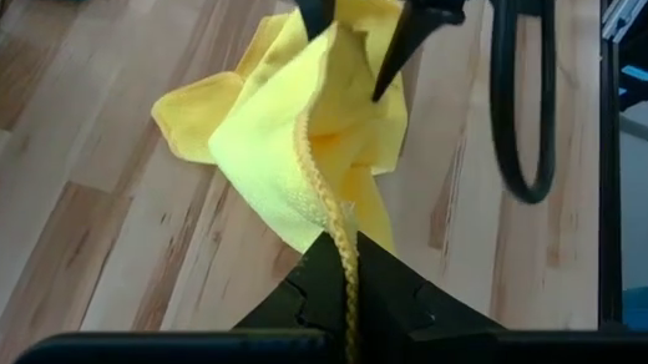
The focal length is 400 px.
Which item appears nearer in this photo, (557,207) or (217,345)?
(217,345)

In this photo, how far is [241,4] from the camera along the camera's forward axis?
0.327 m

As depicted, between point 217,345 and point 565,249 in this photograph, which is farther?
point 565,249

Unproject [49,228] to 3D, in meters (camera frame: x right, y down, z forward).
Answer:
(-0.174, 0.030, 0.247)

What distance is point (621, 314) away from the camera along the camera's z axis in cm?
33.2

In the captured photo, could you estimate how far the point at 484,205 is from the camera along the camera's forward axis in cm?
32.9

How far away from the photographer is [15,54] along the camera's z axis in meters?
0.271

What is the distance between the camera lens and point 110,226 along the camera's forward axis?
0.841ft

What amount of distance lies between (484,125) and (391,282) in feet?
1.022

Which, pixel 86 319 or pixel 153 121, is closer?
pixel 86 319

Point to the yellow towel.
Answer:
(297,138)

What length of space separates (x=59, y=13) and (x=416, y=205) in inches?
11.96

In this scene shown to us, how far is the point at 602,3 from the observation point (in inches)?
17.08

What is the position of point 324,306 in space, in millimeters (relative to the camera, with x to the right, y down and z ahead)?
(0, 20, 65)

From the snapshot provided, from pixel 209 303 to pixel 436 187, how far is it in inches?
7.50

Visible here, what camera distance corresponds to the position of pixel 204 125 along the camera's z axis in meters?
0.284

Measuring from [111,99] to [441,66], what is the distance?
0.270 meters

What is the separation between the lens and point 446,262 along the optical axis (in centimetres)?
30.7
